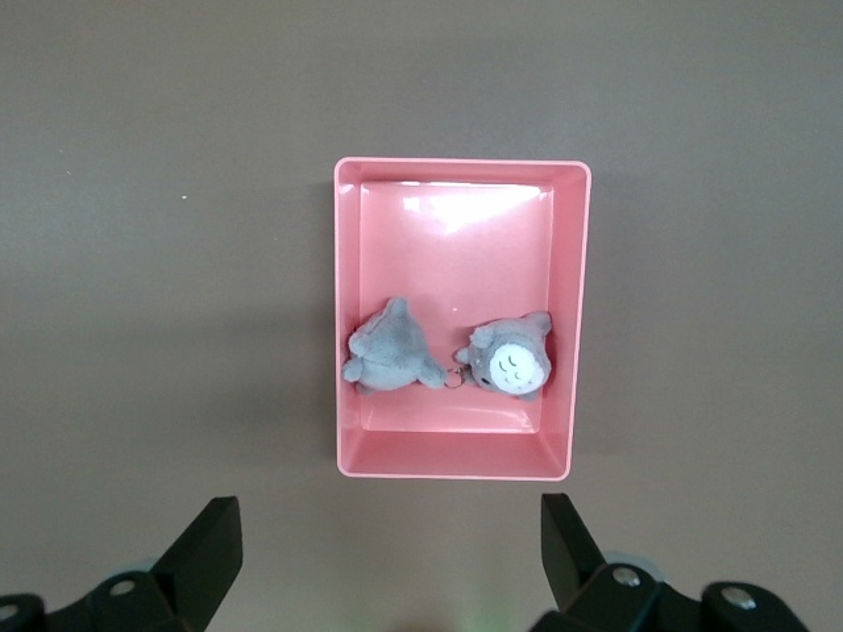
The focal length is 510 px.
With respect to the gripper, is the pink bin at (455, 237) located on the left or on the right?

Right

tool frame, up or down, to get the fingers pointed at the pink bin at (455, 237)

Up

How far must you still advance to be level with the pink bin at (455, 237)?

Approx. 0.433 meters

